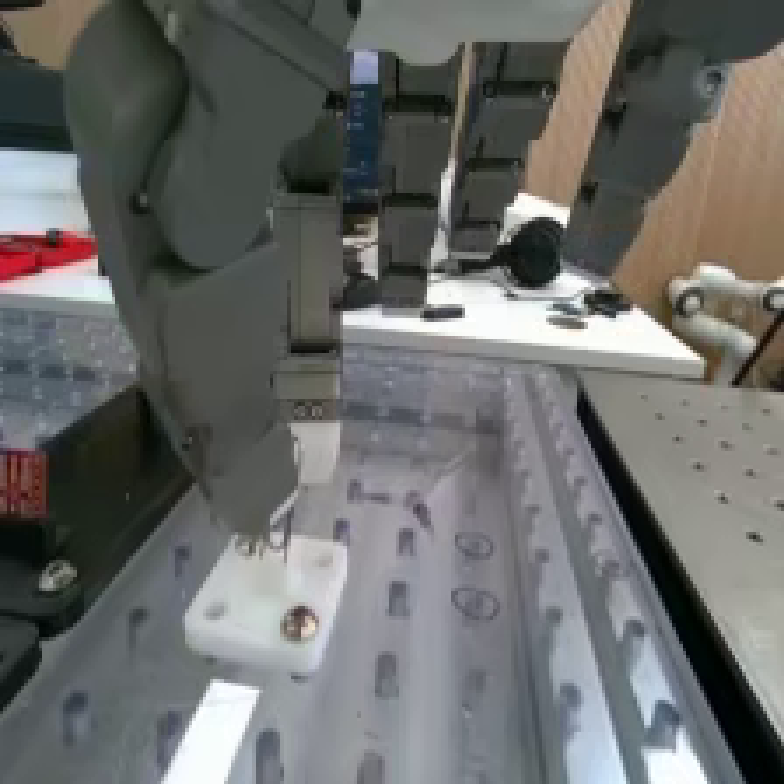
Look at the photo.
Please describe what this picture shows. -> A grey robotic hand with jointed fingers reaches down into a translucent plastic container towards a small white piece with screws, with a cluttered table and a wood-panelled wall in the background.
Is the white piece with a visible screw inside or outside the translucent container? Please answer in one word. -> Inside
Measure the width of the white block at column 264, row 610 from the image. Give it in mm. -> 40
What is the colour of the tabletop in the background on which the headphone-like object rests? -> White
